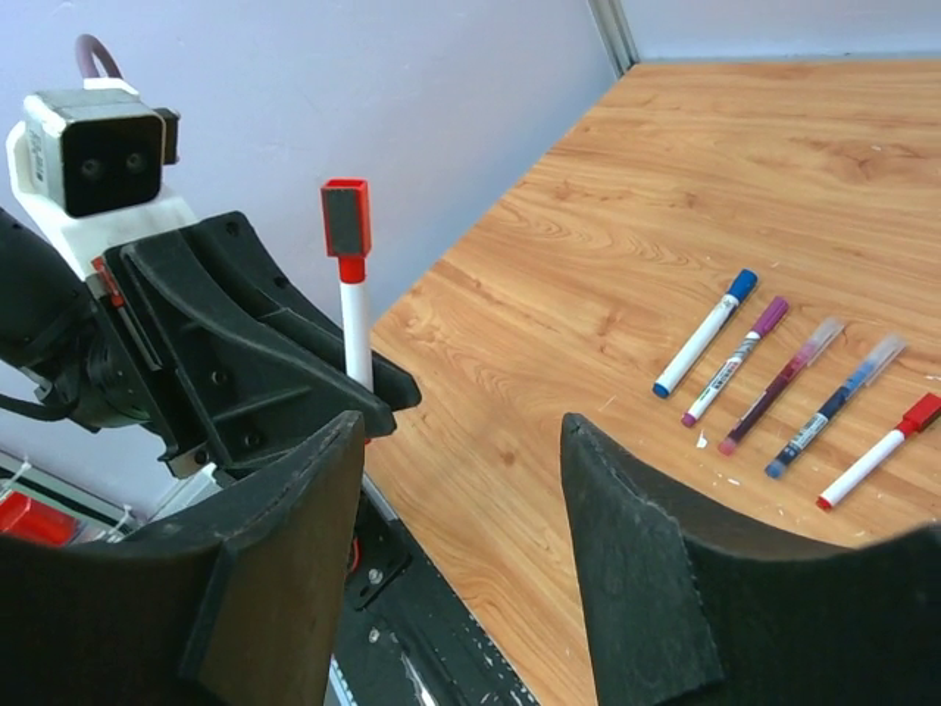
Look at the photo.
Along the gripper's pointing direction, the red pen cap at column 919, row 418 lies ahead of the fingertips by 4.9 inches.
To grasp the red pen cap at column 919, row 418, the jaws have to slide right.
